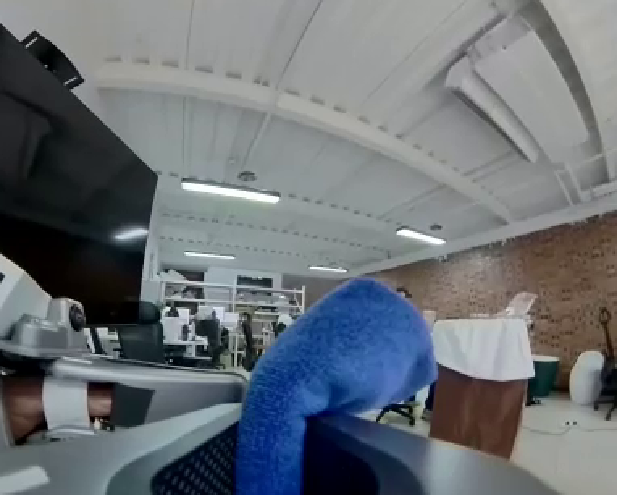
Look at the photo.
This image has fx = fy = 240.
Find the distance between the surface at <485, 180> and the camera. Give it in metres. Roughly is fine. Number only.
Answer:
3.0
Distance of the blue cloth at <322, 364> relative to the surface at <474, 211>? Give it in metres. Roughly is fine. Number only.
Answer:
4.6
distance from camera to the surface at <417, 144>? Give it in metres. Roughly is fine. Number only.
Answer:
2.5
